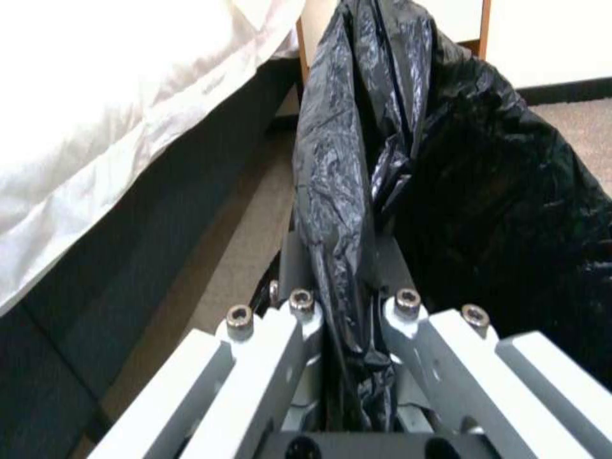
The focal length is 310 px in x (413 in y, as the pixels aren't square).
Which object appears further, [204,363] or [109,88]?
[109,88]

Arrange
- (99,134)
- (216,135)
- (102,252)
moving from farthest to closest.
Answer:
(216,135)
(102,252)
(99,134)

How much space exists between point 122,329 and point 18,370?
0.108 metres

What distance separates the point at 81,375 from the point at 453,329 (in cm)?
39.1

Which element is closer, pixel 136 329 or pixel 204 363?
pixel 204 363

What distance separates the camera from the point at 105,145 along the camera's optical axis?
293 mm

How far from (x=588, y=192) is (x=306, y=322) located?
19.4 cm

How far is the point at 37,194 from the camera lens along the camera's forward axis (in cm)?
23.5

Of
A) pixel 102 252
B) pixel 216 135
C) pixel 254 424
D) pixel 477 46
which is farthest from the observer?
pixel 477 46

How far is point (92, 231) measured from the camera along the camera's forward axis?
0.335m

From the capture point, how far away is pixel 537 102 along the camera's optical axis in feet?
3.172

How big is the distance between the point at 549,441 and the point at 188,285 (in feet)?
2.507

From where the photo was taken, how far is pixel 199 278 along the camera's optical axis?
0.755 meters

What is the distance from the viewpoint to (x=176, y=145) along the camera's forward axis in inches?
17.47

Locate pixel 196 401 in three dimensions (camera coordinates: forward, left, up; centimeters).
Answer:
(7.1, 2.5, -3.0)

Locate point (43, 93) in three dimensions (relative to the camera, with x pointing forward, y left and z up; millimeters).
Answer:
(238, 202, 78)

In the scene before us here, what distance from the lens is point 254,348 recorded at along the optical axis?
0.078 metres

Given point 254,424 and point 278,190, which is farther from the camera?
point 278,190

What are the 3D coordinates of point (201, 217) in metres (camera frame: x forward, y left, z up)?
(0.518, 0.171, 0.012)

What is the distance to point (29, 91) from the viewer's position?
0.754 ft

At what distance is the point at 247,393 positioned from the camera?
6.7 centimetres

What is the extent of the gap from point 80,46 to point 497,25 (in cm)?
106.3

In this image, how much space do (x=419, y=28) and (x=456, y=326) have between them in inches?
3.48
